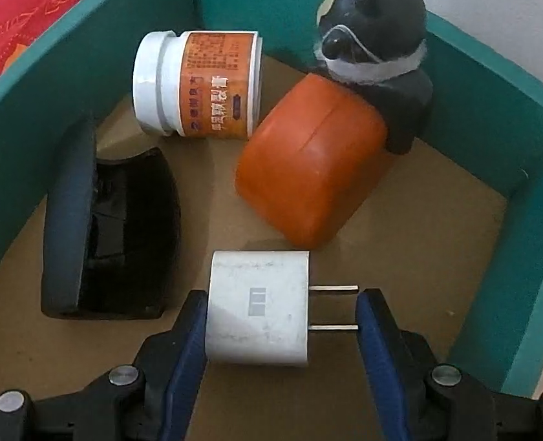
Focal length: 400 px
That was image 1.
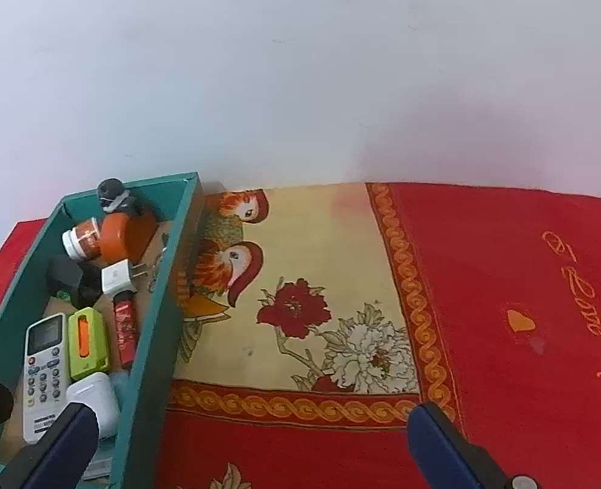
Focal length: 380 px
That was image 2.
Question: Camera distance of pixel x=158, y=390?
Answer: around 250 mm

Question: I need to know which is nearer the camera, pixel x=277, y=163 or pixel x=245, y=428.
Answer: pixel x=245, y=428

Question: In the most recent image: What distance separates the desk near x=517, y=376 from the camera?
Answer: around 266 mm

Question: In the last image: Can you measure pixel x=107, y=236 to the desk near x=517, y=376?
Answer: around 420 mm

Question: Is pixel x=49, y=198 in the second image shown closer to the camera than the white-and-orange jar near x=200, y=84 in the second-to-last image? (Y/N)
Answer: N

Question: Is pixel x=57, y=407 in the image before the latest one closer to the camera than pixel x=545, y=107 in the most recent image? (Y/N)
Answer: Y

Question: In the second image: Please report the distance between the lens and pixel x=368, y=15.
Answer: around 312 mm

